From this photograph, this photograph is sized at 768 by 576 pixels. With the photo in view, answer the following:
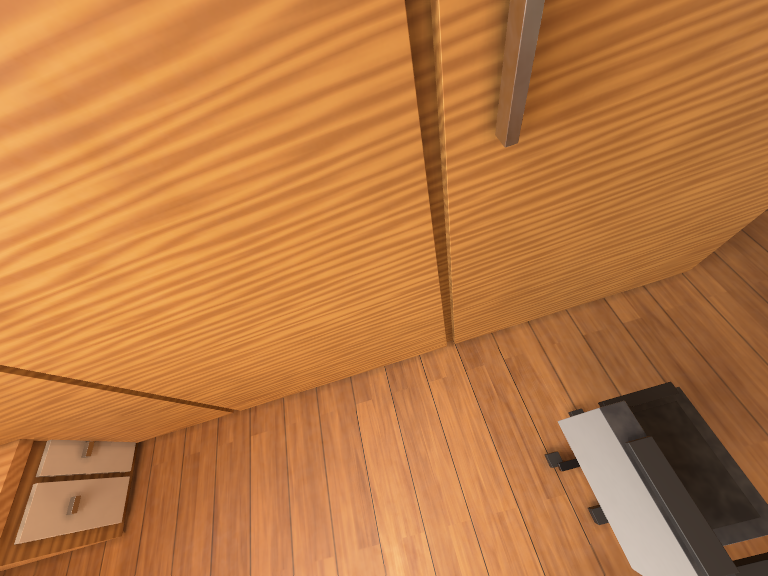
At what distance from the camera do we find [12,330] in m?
0.828

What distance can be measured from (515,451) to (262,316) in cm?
145.7

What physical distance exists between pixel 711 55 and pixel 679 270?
1.541 meters

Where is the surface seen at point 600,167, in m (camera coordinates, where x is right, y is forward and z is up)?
(0.613, 0.842, 0.341)

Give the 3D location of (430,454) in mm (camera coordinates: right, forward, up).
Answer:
(259, 1655, -926)

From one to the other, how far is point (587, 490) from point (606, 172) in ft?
4.837

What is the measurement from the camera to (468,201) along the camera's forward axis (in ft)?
2.724

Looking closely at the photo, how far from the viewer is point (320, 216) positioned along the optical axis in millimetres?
749

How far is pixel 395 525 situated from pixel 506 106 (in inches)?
73.16

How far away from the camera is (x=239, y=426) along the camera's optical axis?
1.971 metres

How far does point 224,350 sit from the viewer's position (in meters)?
1.221

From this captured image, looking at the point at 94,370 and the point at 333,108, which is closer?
the point at 333,108

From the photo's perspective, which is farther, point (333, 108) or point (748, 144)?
point (748, 144)

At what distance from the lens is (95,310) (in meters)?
0.840

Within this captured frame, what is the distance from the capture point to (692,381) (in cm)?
155.2

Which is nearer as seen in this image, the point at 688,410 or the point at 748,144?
the point at 748,144

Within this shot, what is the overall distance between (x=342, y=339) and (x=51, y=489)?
1.720 meters

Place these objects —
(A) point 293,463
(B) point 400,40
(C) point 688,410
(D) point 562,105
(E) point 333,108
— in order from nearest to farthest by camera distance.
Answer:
(B) point 400,40 < (E) point 333,108 < (D) point 562,105 < (C) point 688,410 < (A) point 293,463

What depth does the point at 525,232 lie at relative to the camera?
1.025 meters

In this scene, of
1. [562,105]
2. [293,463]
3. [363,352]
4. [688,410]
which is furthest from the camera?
[293,463]

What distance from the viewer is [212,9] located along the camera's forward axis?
1.319ft

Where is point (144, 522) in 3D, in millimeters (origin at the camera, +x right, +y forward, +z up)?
(-1462, 1816, -1431)

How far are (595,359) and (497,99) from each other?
1667 mm
